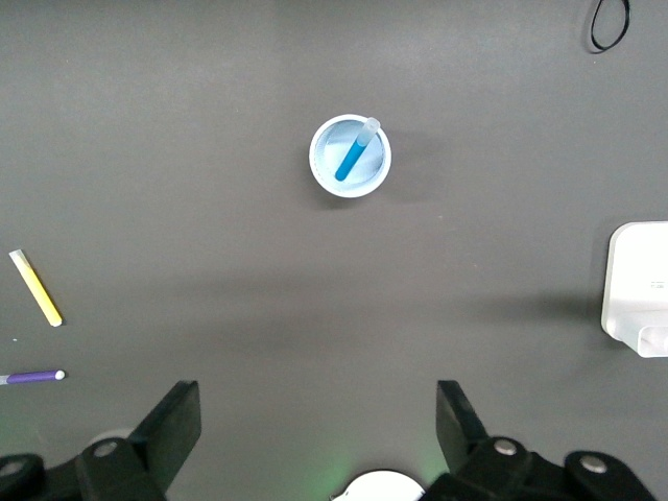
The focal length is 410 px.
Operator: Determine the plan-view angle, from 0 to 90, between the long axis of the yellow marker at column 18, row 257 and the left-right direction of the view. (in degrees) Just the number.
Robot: 68
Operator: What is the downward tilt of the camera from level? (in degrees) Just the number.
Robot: 74
